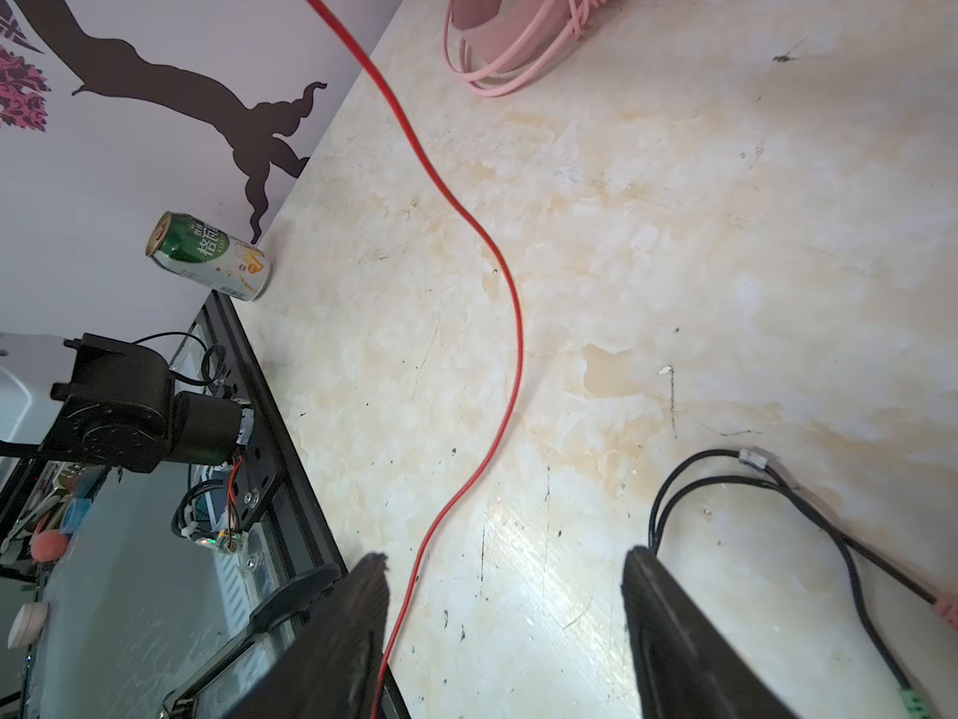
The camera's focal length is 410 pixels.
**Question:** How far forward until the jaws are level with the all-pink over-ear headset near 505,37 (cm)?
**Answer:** 32.4 centimeters

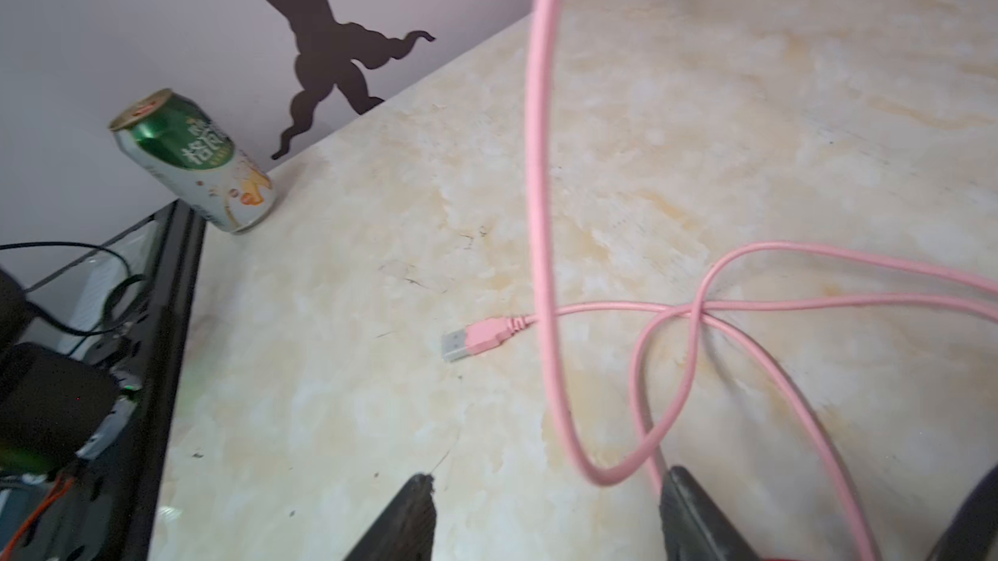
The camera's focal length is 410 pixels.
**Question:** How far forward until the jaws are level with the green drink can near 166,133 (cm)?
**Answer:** 27.8 centimeters

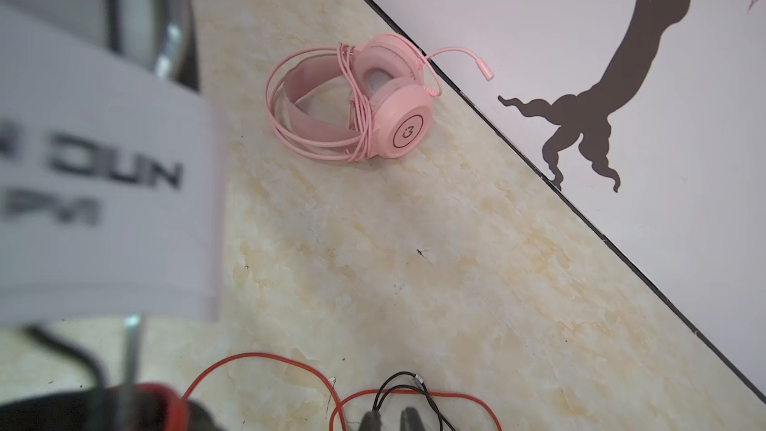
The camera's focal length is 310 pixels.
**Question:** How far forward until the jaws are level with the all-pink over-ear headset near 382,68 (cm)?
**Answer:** 42.0 centimeters

